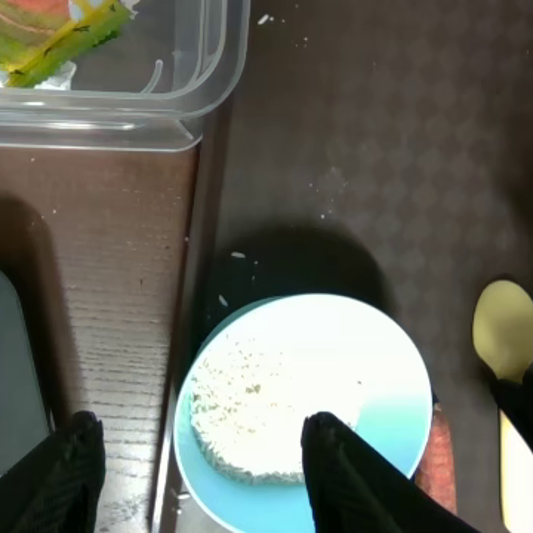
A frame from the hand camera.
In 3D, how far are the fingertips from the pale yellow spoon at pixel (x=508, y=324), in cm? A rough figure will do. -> Approx. 25 cm.
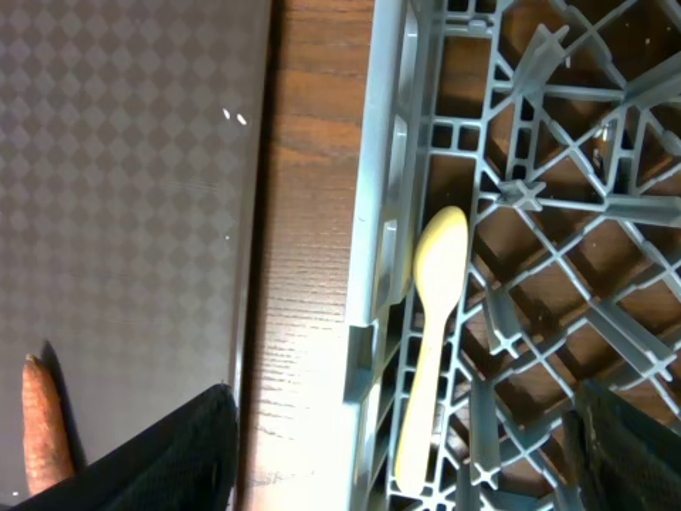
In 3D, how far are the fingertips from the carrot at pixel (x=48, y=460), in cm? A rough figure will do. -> Approx. 32 cm.
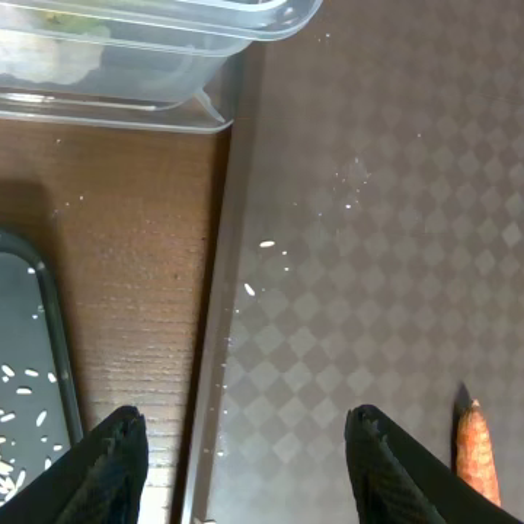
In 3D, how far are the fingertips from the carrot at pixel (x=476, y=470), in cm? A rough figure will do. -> Approx. 21 cm.
